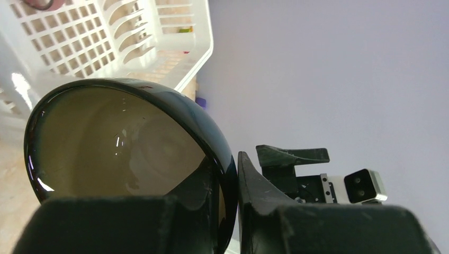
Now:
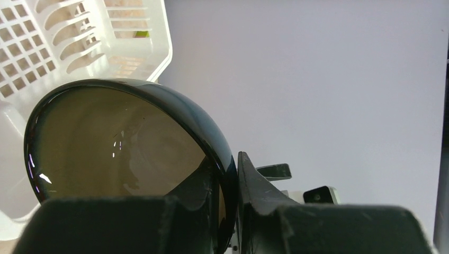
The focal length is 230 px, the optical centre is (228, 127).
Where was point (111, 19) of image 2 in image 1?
[160, 16]
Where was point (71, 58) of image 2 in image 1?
[127, 50]
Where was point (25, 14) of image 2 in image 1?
[95, 12]
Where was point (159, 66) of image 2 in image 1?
[200, 59]
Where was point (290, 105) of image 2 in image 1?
[326, 100]
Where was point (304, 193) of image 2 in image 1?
[345, 177]
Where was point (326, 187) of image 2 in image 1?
[366, 170]
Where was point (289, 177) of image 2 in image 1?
[327, 160]
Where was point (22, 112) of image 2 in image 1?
hidden
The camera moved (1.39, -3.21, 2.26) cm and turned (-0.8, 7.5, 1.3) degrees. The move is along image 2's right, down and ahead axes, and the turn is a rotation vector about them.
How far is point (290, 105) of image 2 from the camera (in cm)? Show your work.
Same point in image 1: (326, 100)
Lens distortion: small
Corrected for the turn = (326, 100) rotated by (0.8, -7.5, -1.3) degrees = (292, 96)
Disparity in y = 96 − 105 = -9 px, too small to triangulate
Estimated depth ≈ 78.5 cm
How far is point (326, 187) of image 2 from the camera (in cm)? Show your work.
Same point in image 1: (366, 170)
Lens distortion: small
Corrected for the turn = (366, 170) rotated by (0.8, -7.5, -1.3) degrees = (328, 161)
Disparity in y = 161 − 187 = -26 px
Pixels from centre = 161 − 127 = 34 px
Depth = (focal length × move down − pixels from centre × move ahead) / disparity = (230 × (-3.21) − 34 × 2.26) / (-26) = (-738.3 − 76.84) / (-26) = -815.14 / (-26) = 31.4 cm
